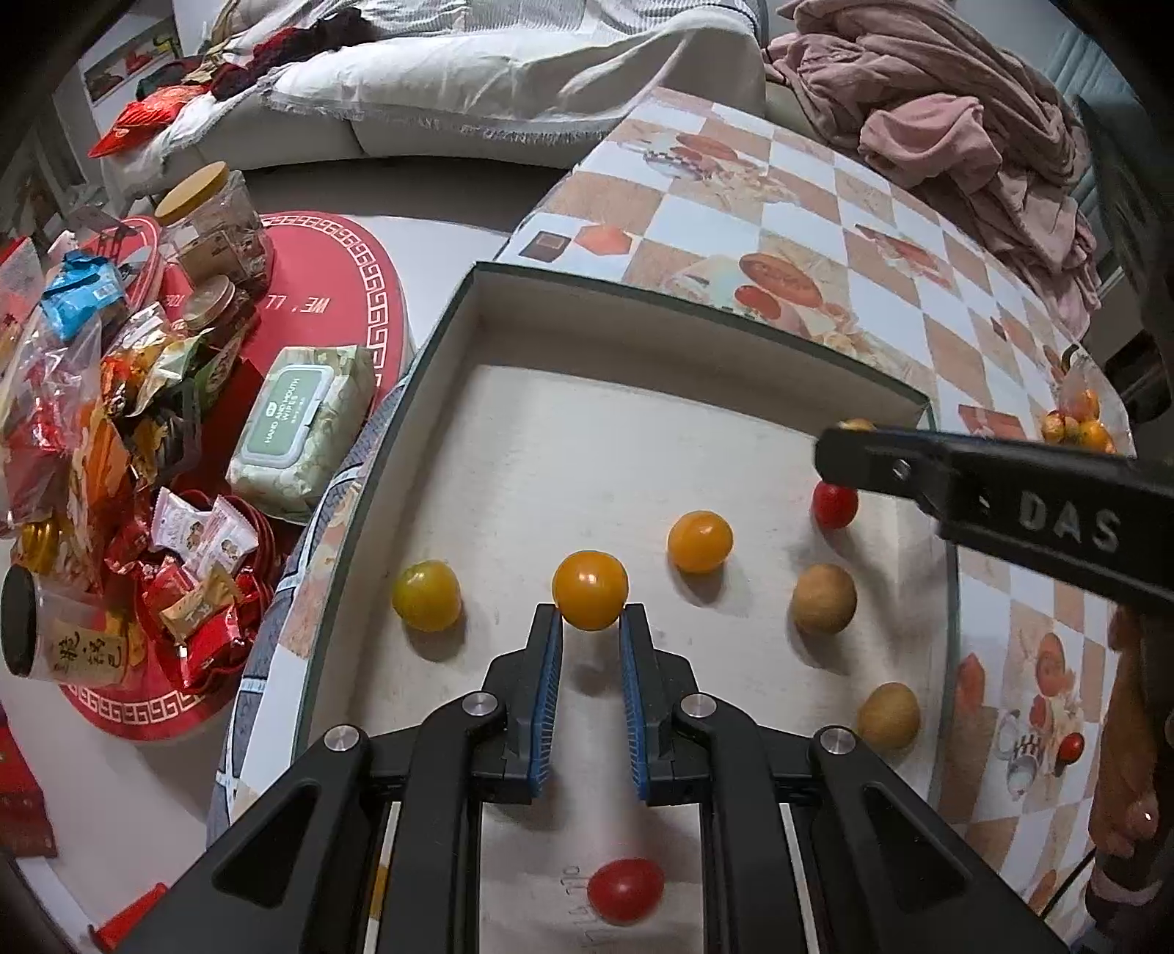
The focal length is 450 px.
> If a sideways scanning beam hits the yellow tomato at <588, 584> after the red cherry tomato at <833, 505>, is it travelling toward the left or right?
left
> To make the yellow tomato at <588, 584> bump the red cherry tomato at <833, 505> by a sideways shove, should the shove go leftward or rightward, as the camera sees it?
rightward
